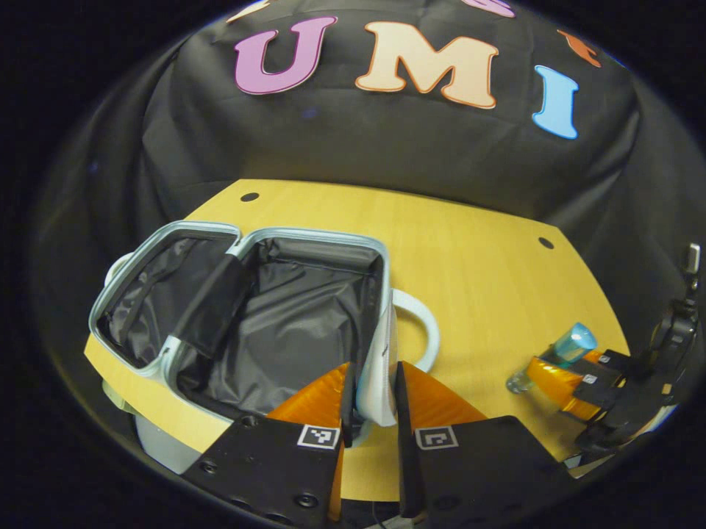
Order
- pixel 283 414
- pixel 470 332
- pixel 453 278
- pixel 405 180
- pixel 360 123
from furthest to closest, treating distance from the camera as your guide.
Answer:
pixel 405 180 → pixel 360 123 → pixel 453 278 → pixel 470 332 → pixel 283 414

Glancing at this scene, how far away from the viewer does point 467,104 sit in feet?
1.27

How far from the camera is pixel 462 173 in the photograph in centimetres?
54.5

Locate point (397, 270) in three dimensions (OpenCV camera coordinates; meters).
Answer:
(0.077, 0.012, 0.404)

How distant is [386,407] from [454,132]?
24.70 inches

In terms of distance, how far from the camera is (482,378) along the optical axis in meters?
0.25

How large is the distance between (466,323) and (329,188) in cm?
54.2

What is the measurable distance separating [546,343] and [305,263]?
0.44 metres

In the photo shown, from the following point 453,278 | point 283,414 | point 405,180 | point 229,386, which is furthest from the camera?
point 405,180

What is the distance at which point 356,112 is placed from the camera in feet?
1.53

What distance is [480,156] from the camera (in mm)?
492

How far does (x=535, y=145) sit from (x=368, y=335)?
0.67 m

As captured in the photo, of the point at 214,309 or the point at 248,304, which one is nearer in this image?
the point at 214,309

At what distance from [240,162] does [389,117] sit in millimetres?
470

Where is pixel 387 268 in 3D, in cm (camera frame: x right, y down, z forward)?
(4.4, 0.6, 29.8)

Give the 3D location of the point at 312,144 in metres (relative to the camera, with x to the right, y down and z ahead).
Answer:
(-0.117, -0.369, 0.557)

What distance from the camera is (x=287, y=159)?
60.7 cm

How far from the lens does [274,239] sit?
0.36 metres

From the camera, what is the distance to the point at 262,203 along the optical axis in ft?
1.89

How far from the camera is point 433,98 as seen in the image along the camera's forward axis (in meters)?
0.40

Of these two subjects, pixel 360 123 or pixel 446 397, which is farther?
pixel 360 123

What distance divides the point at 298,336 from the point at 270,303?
0.232 feet

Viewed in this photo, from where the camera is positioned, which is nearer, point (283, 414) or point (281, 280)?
point (283, 414)
